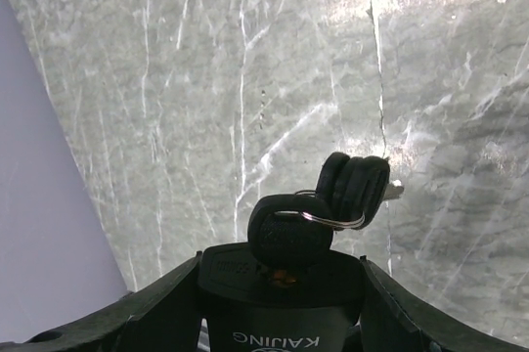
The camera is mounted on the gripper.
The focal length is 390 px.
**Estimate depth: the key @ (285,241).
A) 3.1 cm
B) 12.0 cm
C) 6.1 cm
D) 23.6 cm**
B

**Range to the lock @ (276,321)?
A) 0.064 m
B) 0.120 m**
B

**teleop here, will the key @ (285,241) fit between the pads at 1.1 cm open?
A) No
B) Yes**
A

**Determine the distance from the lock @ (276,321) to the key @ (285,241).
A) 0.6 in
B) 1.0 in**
B

